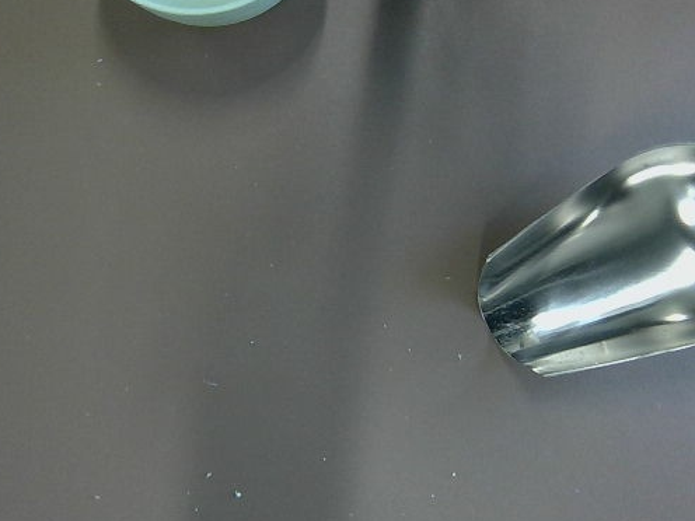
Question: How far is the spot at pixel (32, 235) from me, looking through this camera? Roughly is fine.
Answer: 37 centimetres

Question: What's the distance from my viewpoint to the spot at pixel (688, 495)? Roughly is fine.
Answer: 34 centimetres

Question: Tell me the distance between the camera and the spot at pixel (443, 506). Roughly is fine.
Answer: 35 centimetres

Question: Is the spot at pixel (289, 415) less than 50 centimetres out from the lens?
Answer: yes

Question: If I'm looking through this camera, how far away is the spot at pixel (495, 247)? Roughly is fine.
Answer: 36 centimetres

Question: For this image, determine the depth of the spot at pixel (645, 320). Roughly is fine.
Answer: 33 centimetres

